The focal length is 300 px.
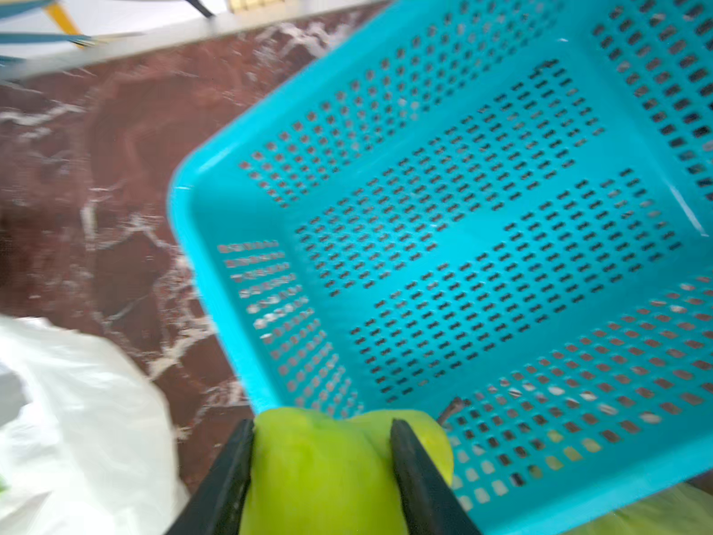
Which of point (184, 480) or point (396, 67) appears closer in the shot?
point (396, 67)

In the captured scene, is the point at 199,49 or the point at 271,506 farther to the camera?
the point at 199,49

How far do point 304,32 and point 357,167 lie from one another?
13.8 centimetres

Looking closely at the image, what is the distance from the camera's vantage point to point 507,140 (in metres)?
0.267

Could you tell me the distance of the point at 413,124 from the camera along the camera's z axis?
0.261m

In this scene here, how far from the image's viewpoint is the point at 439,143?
0.272 metres

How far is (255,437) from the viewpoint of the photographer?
0.084 metres

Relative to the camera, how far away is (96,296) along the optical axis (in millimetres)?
293

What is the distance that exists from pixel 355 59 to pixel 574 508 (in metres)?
0.247

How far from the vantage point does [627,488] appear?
0.532 feet

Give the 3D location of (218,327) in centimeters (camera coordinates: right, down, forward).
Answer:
(-8.5, 3.5, 17.7)

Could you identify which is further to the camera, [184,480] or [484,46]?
[184,480]

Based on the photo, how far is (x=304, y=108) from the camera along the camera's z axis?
0.606ft

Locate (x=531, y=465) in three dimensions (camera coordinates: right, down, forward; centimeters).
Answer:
(9.8, 10.5, 18.7)

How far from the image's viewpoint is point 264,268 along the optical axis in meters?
0.228

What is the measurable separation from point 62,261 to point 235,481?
375 millimetres

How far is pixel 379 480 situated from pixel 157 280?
0.299 meters

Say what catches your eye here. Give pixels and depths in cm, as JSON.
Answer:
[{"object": "teal basket", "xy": [479, 240], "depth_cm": 26.9}, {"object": "green pear", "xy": [316, 484], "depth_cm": 7.5}]
